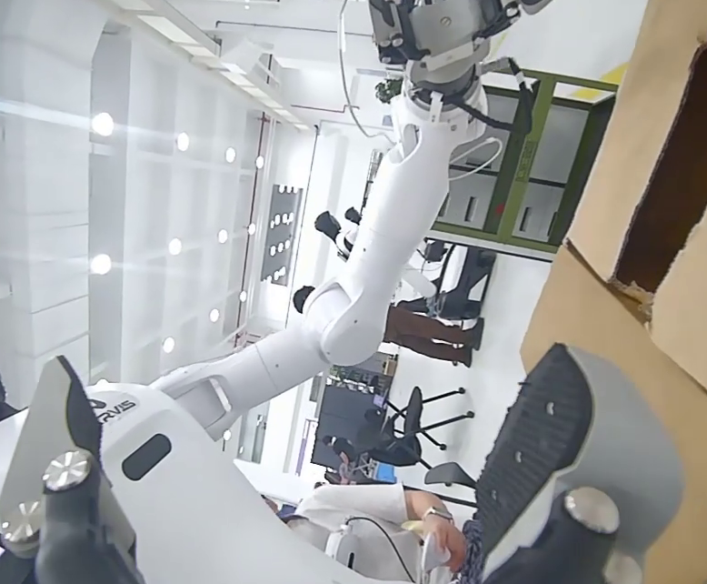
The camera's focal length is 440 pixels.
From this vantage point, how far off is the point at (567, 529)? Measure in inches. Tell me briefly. Roughly 2.7 inches from the viewpoint.
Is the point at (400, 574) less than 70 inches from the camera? Yes.
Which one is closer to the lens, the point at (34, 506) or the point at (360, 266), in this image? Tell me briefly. Looks like the point at (34, 506).
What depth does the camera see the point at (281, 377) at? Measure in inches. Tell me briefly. Roughly 25.4 inches from the viewpoint.
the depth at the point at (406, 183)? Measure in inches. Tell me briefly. About 21.4 inches from the camera.
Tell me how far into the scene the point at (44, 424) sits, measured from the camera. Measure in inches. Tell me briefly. The camera is 3.2 inches from the point at (44, 424).
